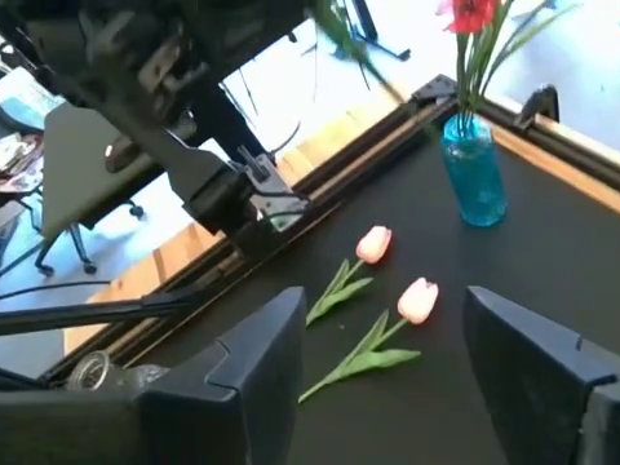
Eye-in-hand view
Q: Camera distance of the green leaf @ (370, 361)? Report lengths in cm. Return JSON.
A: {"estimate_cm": 43.1}
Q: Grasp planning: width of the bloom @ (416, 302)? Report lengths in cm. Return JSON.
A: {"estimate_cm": 3.3}
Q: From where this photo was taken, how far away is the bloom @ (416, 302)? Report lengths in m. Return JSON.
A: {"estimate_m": 0.438}
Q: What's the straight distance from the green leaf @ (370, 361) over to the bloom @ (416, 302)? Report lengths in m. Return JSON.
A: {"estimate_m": 0.077}
